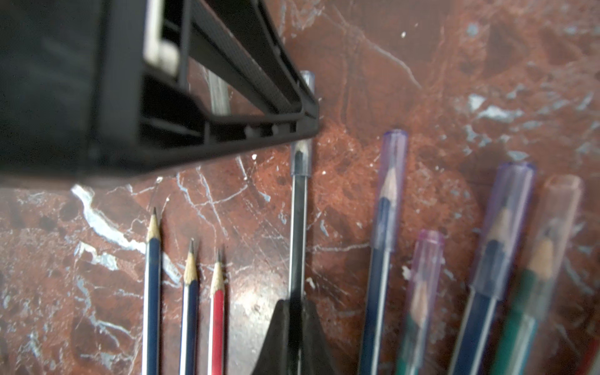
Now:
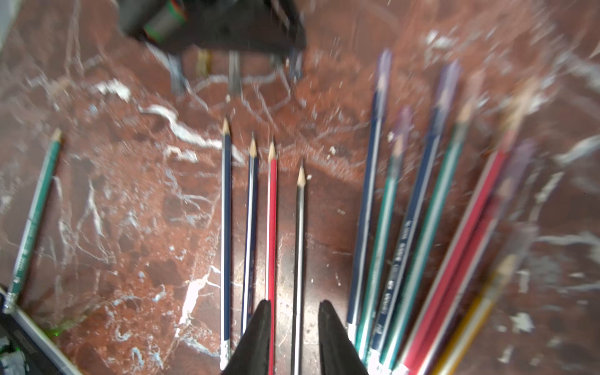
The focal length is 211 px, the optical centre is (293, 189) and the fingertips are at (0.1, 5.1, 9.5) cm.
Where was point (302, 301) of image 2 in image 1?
out of view
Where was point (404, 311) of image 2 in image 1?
out of view
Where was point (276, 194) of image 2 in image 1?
[224, 344]
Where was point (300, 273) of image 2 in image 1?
out of view
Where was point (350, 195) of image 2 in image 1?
[339, 365]
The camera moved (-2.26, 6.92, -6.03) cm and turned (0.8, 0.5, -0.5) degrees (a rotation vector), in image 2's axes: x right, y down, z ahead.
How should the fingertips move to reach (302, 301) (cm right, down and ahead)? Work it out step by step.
Match in image 1: out of view, so can't triangulate
Depth by eye: about 15.1 cm
Right of the camera: about 0.6 cm
Down from the camera: about 7.5 cm
Offset = (right, down, depth) - fingertips = (0.6, 7.5, 15.1) - (0.1, 5.1, 9.5) = (0.5, 2.4, 5.6) cm
Is that point where the fingertips would close? no
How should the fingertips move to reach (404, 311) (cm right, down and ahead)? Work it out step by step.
Match in image 1: out of view, so can't triangulate
Depth by eye: about 13.1 cm
Right of the camera: about 6.9 cm
Down from the camera: about 7.1 cm
Offset = (right, down, depth) - fingertips = (6.9, 7.1, 13.1) - (0.1, 5.1, 9.5) = (6.8, 2.0, 3.6) cm
Is that point where the fingertips would close? no
